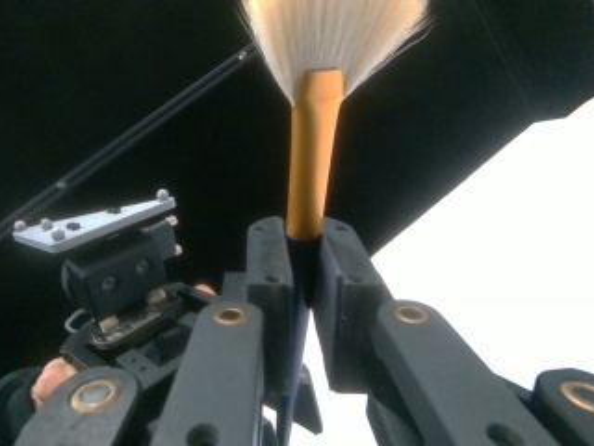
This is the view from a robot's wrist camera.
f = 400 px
Question: How much distance separates the camera from the orange ferrule (inches)? Format: JSON
Answer: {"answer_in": 3.4}

Question: The length of the orange ferrule is what (inches)? Format: JSON
Answer: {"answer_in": 1.5}

